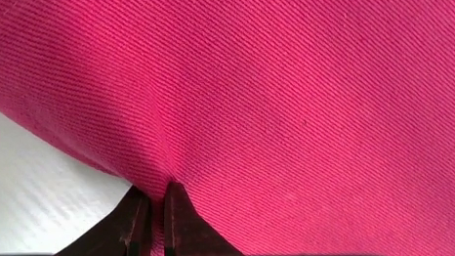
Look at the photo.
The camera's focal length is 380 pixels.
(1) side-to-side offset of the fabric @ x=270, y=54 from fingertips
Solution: right by 4.1 cm
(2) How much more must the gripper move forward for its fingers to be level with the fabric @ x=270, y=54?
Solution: 3.4 cm
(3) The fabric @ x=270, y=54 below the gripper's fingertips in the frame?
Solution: no
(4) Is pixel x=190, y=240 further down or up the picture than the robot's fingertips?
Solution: down
